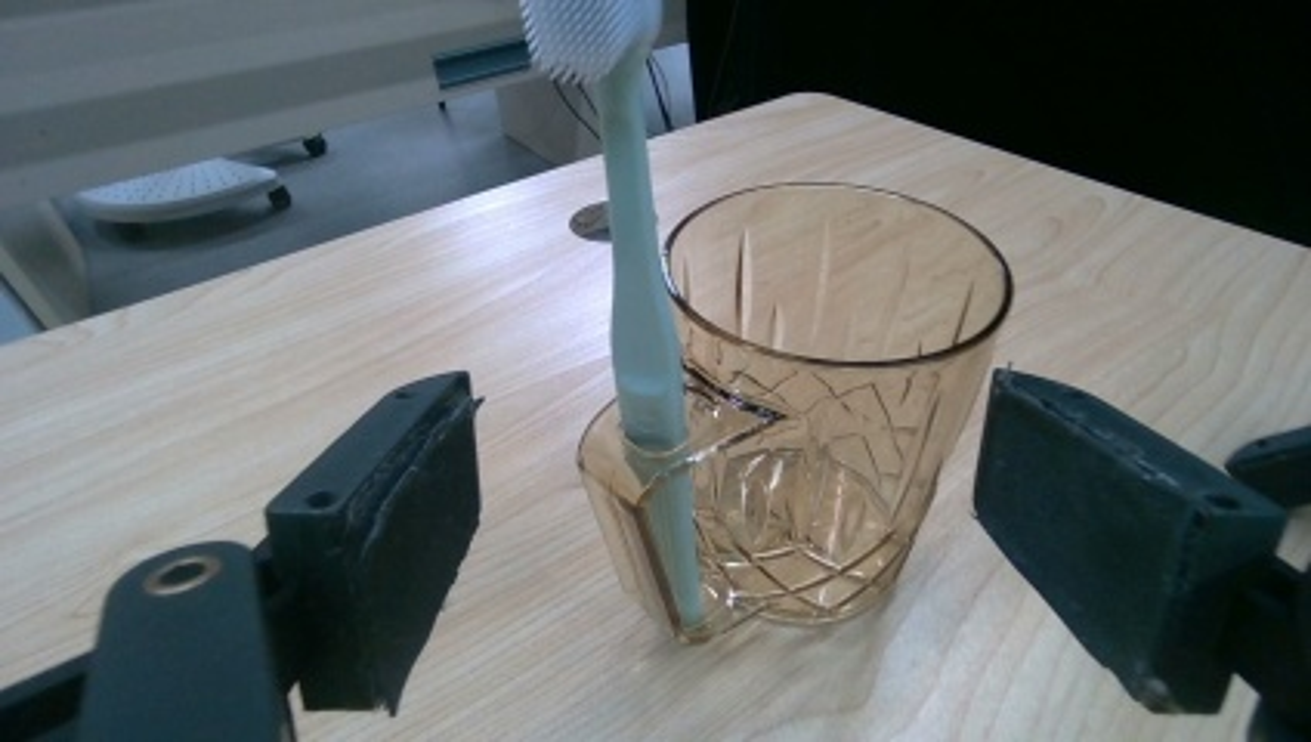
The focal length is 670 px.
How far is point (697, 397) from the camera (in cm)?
13.9
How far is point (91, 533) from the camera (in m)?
0.224
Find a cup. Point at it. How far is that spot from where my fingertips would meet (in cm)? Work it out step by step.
Where the fingertips would meet: pixel (713, 415), depth ≈ 11.4 cm
Cup: pixel (839, 285), depth ≈ 19.4 cm
Forward = object depth - fingertip depth = 19.4 - 11.4 = 8.0 cm
Right of the fingertips ≈ 4.3 cm
Down from the fingertips ≈ -3.2 cm
Distance = √(forward² + right² + down²) = √(8.0² + 4.3² + (-3.2)²) = 9.6 cm
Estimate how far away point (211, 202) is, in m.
1.643
